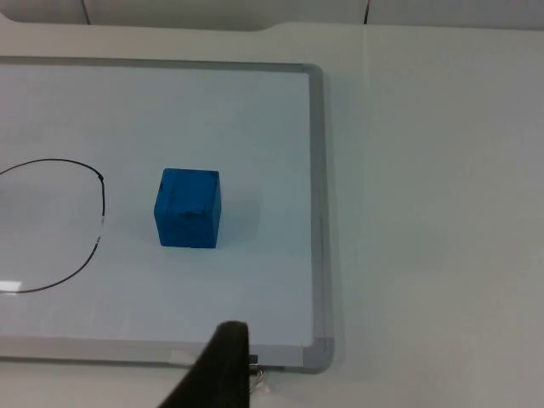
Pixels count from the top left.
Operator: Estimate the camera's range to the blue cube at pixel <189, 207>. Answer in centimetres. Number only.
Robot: 42.6
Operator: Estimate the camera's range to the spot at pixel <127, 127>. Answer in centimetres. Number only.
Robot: 56.6
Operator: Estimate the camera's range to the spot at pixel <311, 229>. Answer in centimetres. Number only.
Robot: 47.9
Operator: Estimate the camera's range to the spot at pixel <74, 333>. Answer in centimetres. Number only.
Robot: 41.3
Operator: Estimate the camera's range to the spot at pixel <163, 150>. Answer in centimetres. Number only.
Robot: 54.4
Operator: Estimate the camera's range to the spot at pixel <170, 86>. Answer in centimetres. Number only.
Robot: 61.2
